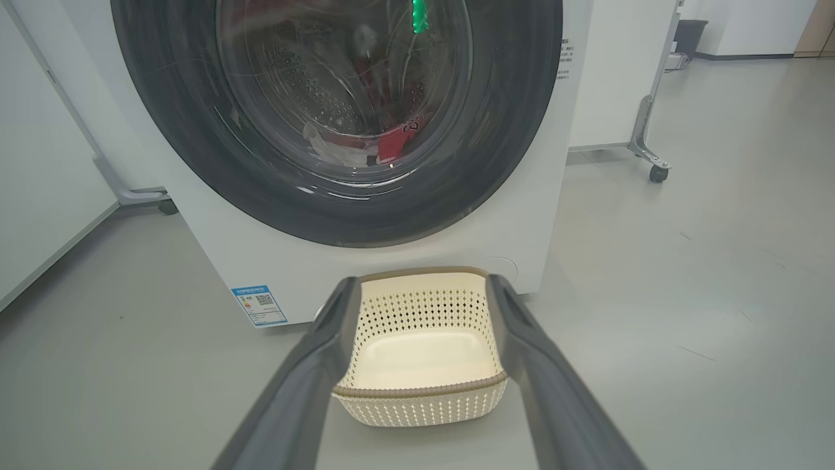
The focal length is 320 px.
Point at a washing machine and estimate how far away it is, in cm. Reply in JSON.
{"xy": [349, 123], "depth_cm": 48.6}
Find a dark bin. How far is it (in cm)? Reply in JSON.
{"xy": [691, 27], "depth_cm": 226.6}
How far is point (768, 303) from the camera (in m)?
0.614
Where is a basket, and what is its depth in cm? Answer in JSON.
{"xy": [436, 311], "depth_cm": 60.0}
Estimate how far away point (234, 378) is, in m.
0.576
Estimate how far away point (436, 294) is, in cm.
58.1
